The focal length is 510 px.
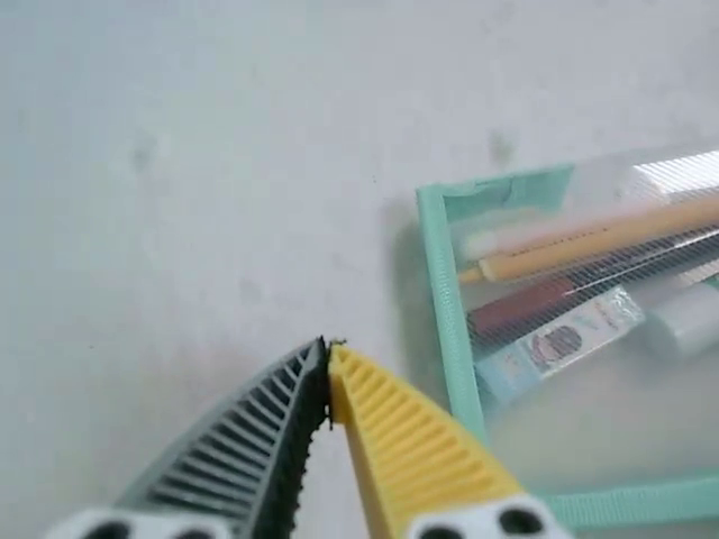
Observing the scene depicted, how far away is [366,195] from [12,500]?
7.50 inches

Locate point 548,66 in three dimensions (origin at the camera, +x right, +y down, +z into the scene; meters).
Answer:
(0.089, -0.096, 0.241)

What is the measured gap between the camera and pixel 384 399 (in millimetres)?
113

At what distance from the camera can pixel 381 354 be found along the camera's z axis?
19.8cm

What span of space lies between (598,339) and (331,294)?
0.338 feet

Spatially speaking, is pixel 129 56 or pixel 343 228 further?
pixel 129 56

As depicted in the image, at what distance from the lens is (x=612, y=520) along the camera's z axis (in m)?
0.157

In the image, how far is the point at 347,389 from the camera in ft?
0.384

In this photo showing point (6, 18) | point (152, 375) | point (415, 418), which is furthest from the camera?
point (6, 18)

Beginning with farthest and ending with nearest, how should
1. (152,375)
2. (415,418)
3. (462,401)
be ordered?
(152,375) > (462,401) > (415,418)

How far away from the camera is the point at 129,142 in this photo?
10.62 inches

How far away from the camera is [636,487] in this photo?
0.161 meters

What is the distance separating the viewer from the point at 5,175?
0.905 feet

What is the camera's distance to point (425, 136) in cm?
23.7

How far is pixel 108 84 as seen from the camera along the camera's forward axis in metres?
0.291

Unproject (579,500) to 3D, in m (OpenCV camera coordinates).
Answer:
(0.068, 0.072, 0.159)

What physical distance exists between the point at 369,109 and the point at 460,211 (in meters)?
0.076

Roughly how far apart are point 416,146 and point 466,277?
7.2 cm

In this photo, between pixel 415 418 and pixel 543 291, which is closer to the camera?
pixel 415 418

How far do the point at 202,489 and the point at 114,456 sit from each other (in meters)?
0.141

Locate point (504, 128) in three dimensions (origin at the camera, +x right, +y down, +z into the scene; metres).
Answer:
(0.066, -0.064, 0.231)

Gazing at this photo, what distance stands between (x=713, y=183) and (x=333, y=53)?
0.613 feet
